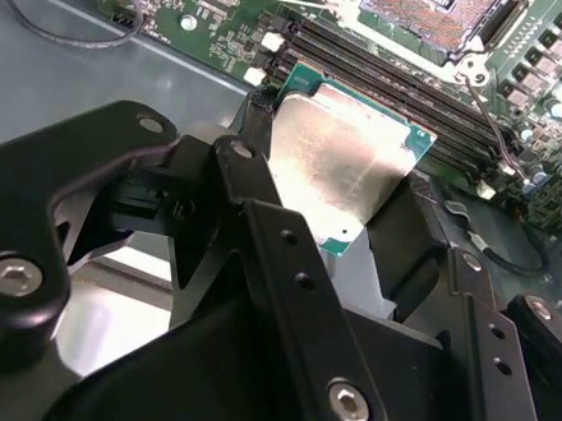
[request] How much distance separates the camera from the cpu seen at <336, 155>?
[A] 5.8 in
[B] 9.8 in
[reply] A
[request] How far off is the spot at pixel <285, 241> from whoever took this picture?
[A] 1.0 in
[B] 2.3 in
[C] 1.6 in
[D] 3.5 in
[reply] D
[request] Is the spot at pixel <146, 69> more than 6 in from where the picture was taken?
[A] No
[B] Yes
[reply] B
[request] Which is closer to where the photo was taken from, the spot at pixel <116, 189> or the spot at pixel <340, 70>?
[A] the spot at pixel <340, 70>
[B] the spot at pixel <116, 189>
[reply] B
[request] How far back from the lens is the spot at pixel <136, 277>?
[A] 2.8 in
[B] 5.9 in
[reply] B
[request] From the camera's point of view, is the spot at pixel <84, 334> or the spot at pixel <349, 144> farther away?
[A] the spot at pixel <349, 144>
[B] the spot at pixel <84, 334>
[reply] B
